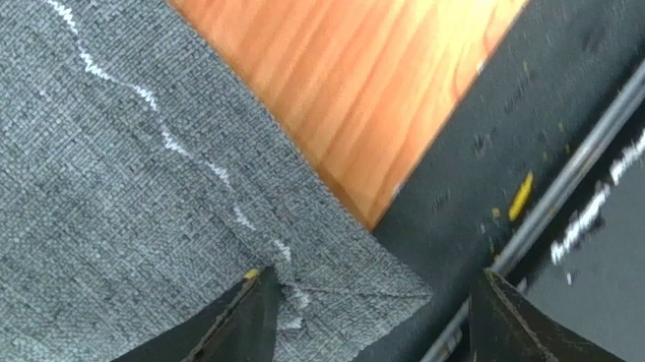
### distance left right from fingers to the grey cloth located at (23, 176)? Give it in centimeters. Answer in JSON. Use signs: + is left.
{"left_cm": 7.6}

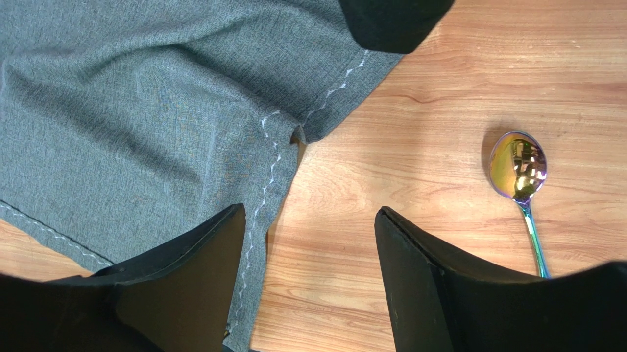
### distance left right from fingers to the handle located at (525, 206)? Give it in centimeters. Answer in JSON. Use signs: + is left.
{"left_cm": -15.2}

